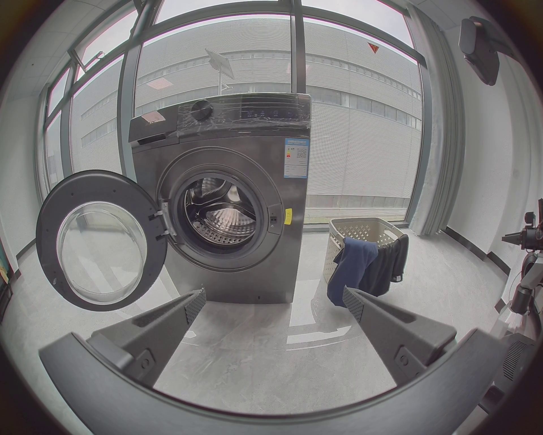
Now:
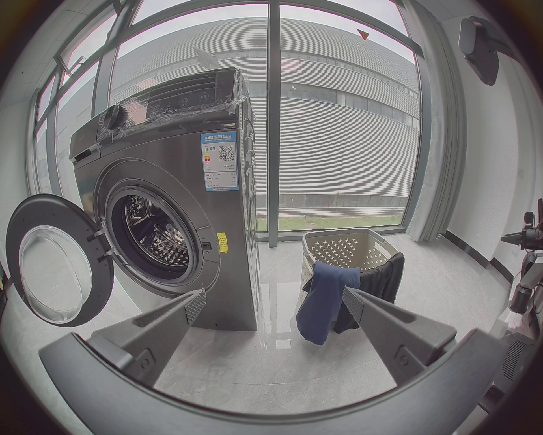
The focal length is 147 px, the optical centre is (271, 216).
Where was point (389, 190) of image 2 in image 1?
[392, 191]
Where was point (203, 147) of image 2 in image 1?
[286, 147]
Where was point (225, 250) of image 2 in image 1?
[288, 222]
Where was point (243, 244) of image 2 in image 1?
[302, 218]
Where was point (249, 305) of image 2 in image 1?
[294, 273]
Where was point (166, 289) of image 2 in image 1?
[218, 265]
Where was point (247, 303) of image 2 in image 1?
[293, 272]
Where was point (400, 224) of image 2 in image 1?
[404, 220]
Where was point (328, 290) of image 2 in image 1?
[356, 258]
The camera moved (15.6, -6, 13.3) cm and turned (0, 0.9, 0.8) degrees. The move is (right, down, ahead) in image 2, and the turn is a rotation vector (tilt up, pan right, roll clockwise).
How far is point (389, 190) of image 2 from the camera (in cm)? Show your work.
In image 1: (392, 191)
Lens distortion: too large to triangulate
Depth by eye ~ 115.7 cm
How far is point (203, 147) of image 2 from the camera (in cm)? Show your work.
In image 1: (286, 147)
Lens distortion: too large to triangulate
Depth by eye ~ 24.1 cm
